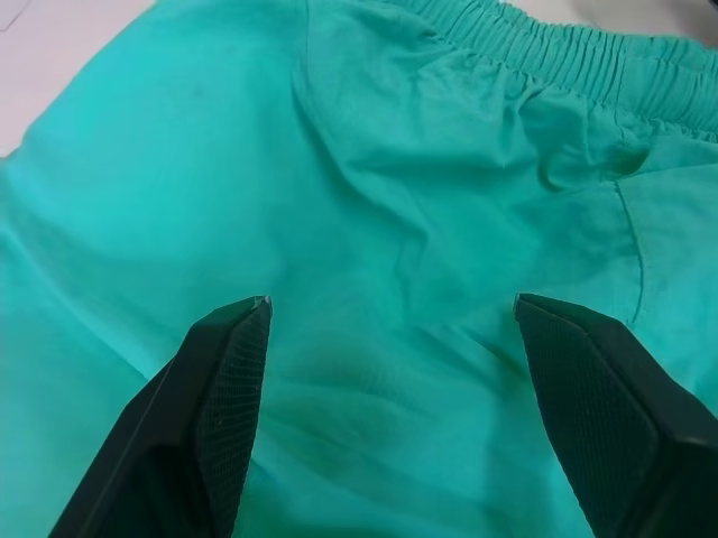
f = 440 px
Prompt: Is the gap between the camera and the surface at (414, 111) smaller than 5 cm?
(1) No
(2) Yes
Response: 1

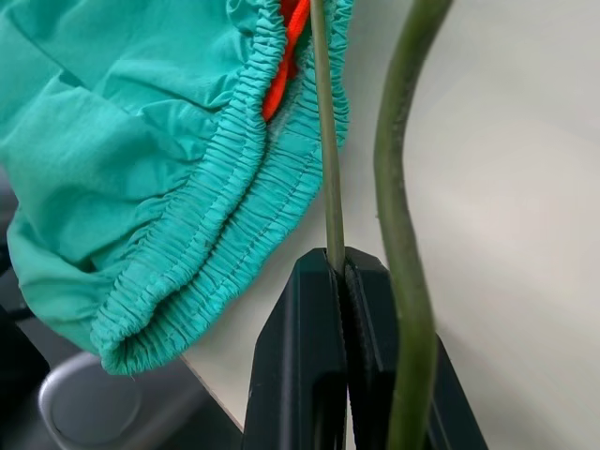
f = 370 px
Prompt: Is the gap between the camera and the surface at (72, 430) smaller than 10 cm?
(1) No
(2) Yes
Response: 1

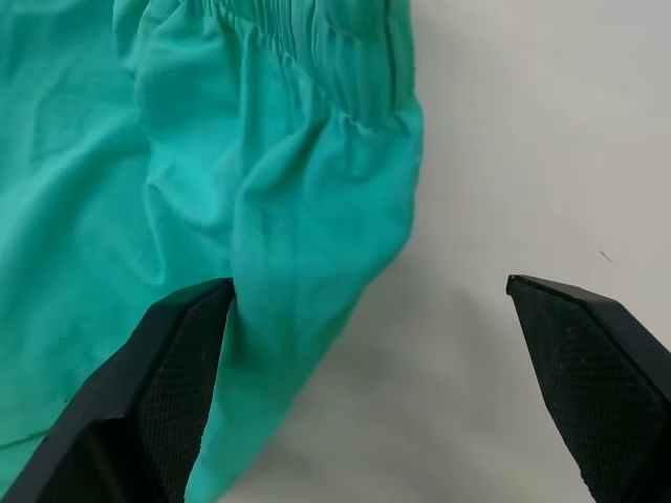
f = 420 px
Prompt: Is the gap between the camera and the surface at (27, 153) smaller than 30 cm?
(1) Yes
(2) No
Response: 1

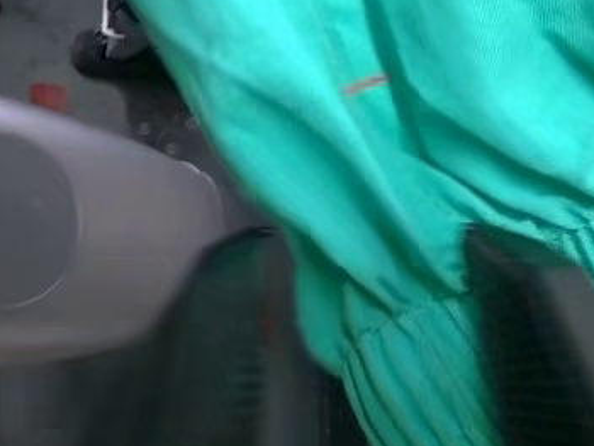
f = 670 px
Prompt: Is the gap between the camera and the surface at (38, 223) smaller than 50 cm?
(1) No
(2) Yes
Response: 2

